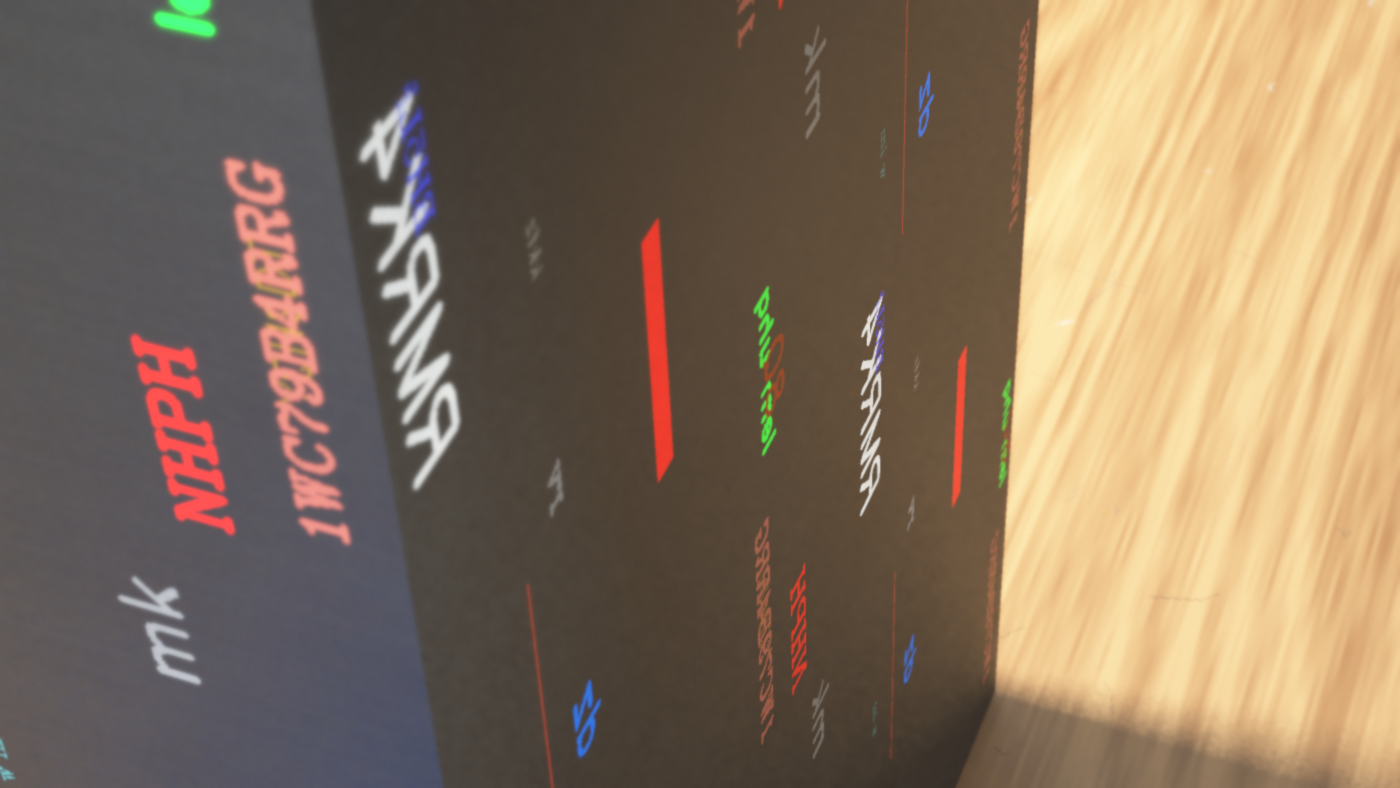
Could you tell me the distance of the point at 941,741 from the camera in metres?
0.44

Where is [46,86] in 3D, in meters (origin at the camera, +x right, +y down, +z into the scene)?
(-0.046, -0.022, 0.180)

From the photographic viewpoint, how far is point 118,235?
188 mm

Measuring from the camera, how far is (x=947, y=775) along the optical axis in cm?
45.3

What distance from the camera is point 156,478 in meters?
0.21

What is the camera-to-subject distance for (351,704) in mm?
217

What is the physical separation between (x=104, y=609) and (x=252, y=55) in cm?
7.0

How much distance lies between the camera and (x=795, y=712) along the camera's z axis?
0.33 m

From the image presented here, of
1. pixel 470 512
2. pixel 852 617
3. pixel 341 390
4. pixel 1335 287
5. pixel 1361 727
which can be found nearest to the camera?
pixel 341 390

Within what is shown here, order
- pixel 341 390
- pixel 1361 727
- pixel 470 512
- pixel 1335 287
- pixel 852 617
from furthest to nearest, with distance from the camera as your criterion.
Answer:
1. pixel 1335 287
2. pixel 1361 727
3. pixel 852 617
4. pixel 470 512
5. pixel 341 390

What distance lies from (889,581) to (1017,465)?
160mm

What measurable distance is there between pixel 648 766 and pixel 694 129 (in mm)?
74

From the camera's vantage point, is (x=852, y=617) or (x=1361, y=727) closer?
(x=852, y=617)

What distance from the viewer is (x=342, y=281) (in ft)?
0.59

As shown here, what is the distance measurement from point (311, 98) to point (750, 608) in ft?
0.47

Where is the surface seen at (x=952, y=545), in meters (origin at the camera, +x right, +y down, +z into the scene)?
(0.040, 0.024, 0.408)

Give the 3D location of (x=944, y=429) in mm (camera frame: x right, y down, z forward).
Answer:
(36, 5, 381)

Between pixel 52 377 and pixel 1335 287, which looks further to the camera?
pixel 1335 287

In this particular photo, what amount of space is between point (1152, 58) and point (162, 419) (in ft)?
1.51

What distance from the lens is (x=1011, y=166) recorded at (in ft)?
1.25

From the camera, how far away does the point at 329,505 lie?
0.20 meters

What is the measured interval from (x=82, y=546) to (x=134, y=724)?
0.02 meters

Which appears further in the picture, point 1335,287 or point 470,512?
point 1335,287
